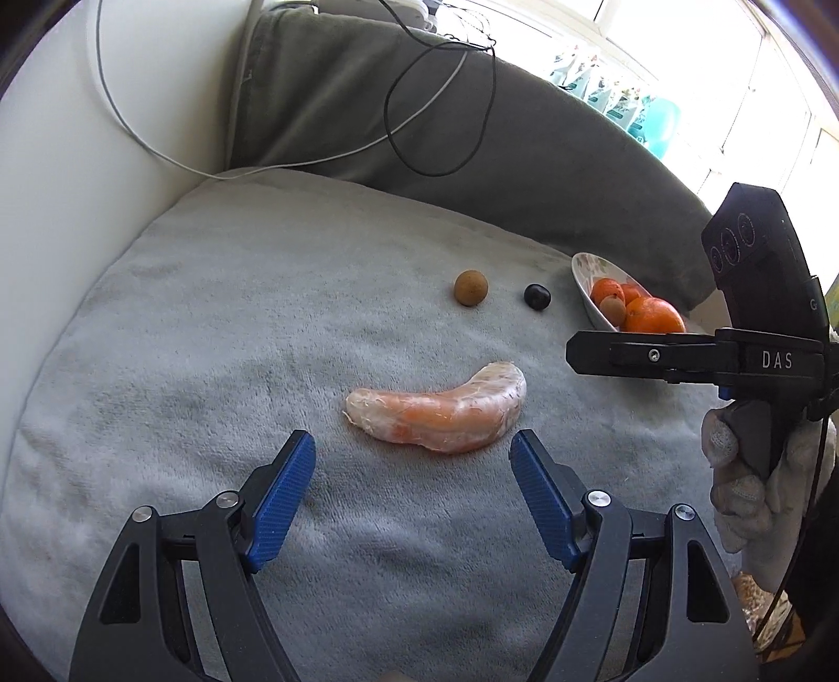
### quick one: does the peeled citrus segment @ 467,417 move right or left to get to the large orange @ 648,316?
[a] right
[b] left
a

### To be at the peeled citrus segment @ 467,417, must the large orange @ 648,316 go farther from the camera or closer to it?
[a] closer
[b] farther
a

### Which direction, right or left, gets the large orange @ 648,316 over to the brown fruit @ 470,285?
[a] left
[b] right
a

### Hey, can you tell me if the brown fruit @ 470,285 is narrower than 5 cm?
[a] Yes
[b] No
a

